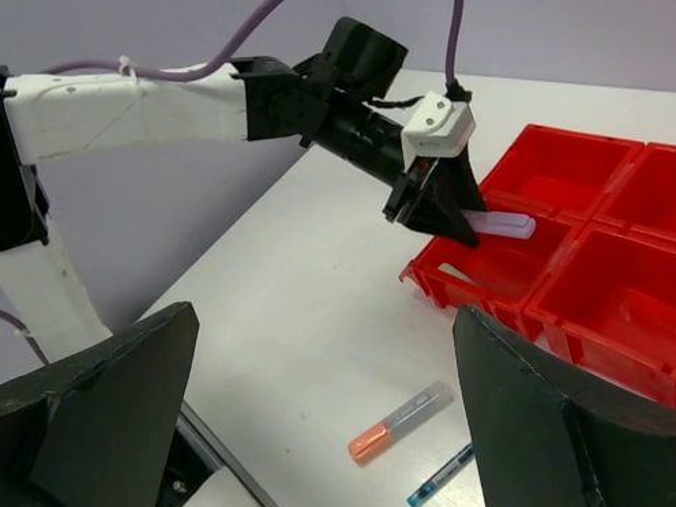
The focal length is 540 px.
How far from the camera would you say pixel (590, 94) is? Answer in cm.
74.2 cm

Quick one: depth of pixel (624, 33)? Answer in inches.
26.1 in

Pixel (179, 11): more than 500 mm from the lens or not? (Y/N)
Y

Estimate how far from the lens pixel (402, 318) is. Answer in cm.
63.8 cm

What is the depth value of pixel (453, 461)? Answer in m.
0.498 m

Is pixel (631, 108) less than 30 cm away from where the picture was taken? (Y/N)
N

